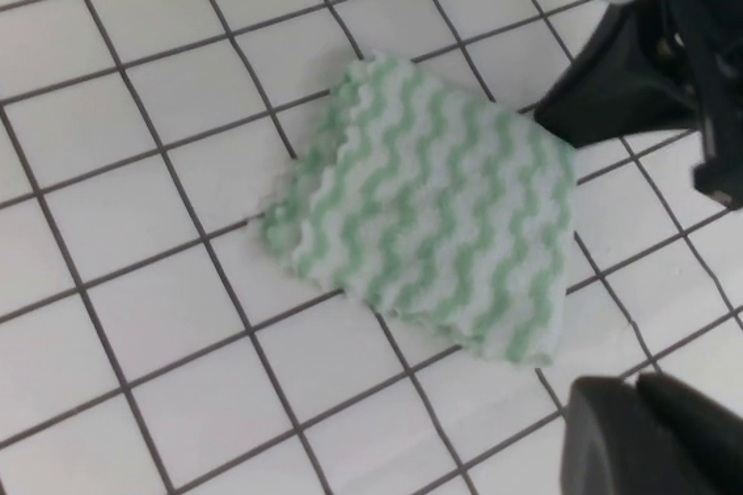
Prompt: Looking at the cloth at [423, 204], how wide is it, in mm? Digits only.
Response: 116

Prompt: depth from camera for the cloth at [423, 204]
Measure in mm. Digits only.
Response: 323

